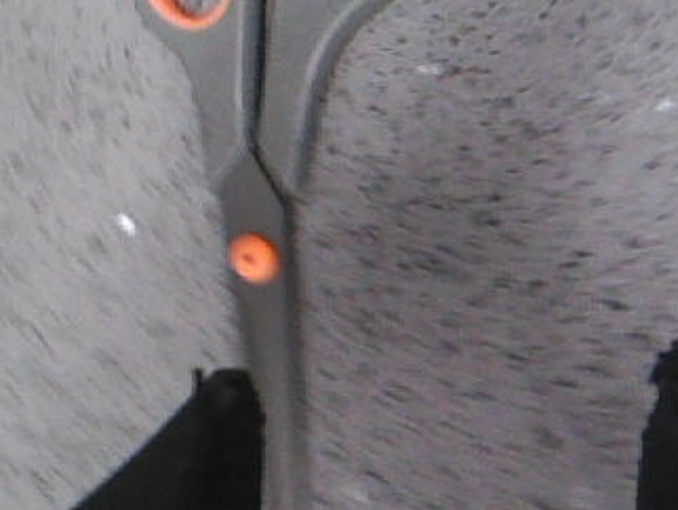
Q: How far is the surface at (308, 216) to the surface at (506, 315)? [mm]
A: 52 millimeters
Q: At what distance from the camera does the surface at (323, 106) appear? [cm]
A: 24.4 centimeters
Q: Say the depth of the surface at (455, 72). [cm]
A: 23.4 centimeters
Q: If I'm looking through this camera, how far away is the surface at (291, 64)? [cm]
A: 24.5 centimeters
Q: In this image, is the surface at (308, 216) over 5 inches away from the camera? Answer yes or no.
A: yes
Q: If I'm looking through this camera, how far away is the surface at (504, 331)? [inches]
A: 9.1 inches
